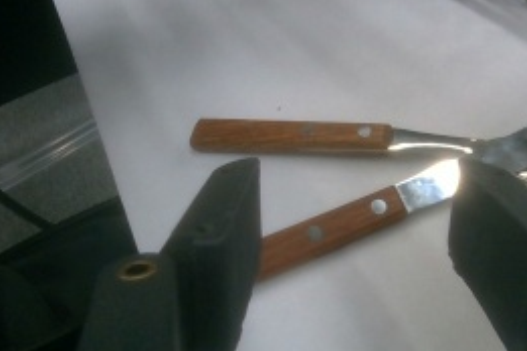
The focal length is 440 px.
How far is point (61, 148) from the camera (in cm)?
123.4
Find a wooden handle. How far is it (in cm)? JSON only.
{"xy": [297, 245], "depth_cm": 16.7}
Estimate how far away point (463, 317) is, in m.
0.150
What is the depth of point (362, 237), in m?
0.175
